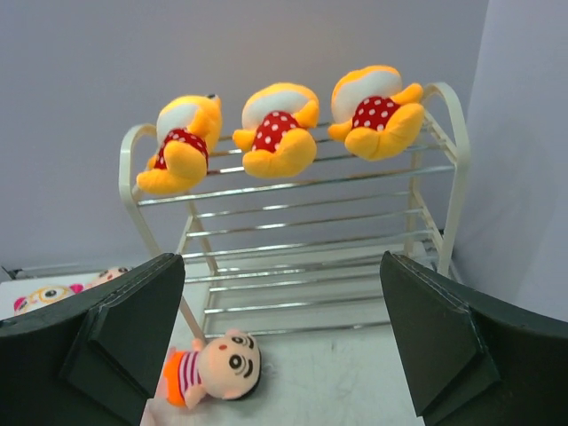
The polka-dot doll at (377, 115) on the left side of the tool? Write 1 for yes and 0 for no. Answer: 0
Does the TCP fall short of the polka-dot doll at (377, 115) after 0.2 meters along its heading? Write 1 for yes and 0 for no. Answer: 1
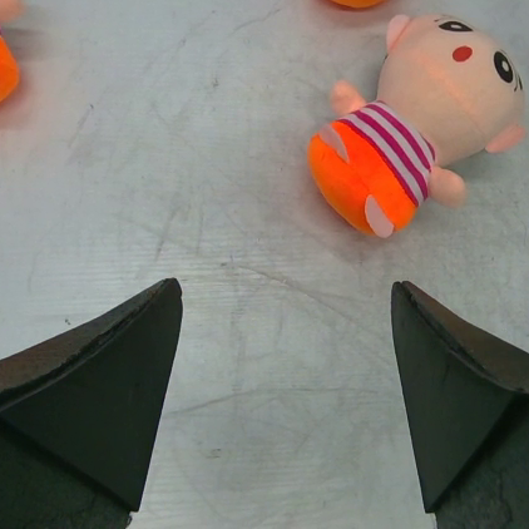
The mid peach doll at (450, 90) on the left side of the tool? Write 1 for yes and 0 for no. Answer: 0
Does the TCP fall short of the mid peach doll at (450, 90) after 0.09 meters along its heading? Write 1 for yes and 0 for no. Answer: 1
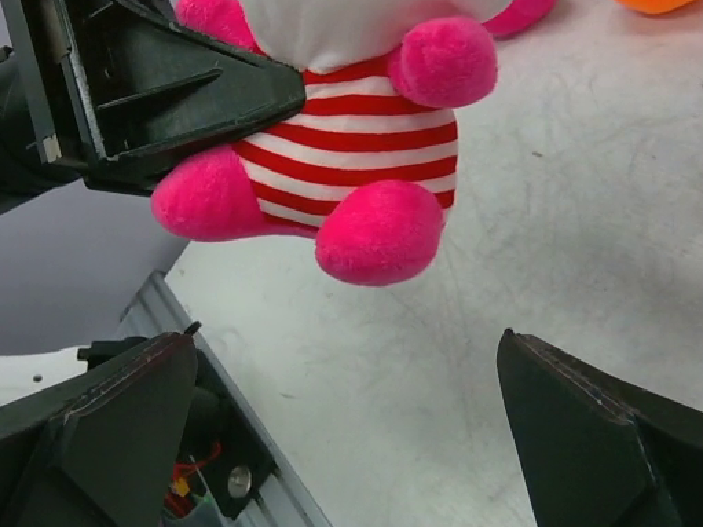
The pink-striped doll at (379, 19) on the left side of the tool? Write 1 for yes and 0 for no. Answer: 0
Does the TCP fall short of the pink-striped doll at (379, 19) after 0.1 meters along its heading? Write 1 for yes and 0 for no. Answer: 0
